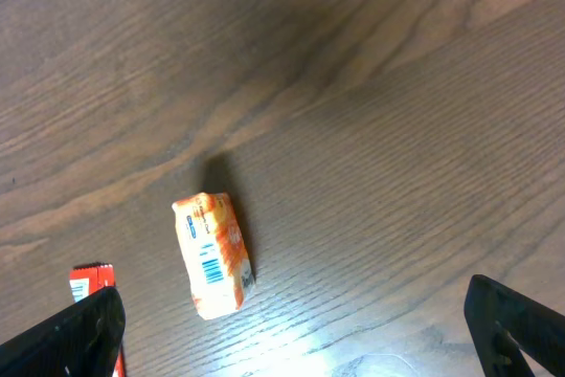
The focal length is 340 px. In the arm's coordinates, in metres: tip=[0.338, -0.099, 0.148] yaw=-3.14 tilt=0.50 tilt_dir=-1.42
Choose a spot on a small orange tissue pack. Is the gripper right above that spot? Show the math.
Small orange tissue pack: pixel (213, 251)
Going straight down, the gripper lands at: (305, 247)
Gap right in the image ≈ -0.053 m
Gap up in the image ≈ 0.002 m
Image right, in the arm's axes = (cos(yaw), sin(yaw)) = (cos(-3.14), sin(-3.14)) = (-1.000, -0.002)
Image up, in the arm's axes = (-sin(yaw), cos(yaw)) = (0.002, -1.000)
Move = gap right · image right + gap up · image up = -0.053 · (-1.000, -0.002) + 0.002 · (0.002, -1.000) = (0.053, -0.002) m
Goal = tip + move = (0.338, -0.099) + (0.053, -0.002) = (0.391, -0.101) m
Length of the move = √(0.053² + (-0.002)²) = 0.053 m
Lined up (within 0.02 m)? 0.053 ≥ 0.02, so no
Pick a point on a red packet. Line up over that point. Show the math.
Red packet: pixel (93, 278)
Going straight down, the gripper lands at: (305, 247)
Gap right in the image ≈ -0.166 m
Gap up in the image ≈ -0.028 m
Image right, in the arm's axes = (cos(yaw), sin(yaw)) = (cos(-3.14), sin(-3.14)) = (-1.000, -0.002)
Image up, in the arm's axes = (-sin(yaw), cos(yaw)) = (0.002, -1.000)
Move = gap right · image right + gap up · image up = -0.166 · (-1.000, -0.002) + (-0.028) · (0.002, -1.000) = (0.166, 0.028) m
Goal = tip + move = (0.338, -0.099) + (0.166, 0.028) = (0.504, -0.071) m
Length of the move = √(0.166² + 0.028²) = 0.168 m
Lined up before moving (within 0.02 m)? 0.168 ≥ 0.02, so no
